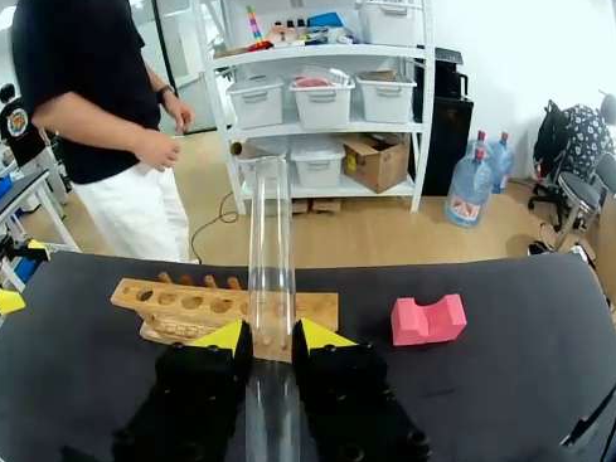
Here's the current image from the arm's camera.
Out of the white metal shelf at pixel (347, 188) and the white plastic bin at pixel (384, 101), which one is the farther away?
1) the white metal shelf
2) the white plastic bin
1
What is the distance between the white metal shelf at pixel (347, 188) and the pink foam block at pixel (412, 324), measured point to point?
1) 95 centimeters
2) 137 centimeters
2
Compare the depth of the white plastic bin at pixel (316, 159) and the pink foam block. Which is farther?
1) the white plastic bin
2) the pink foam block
1
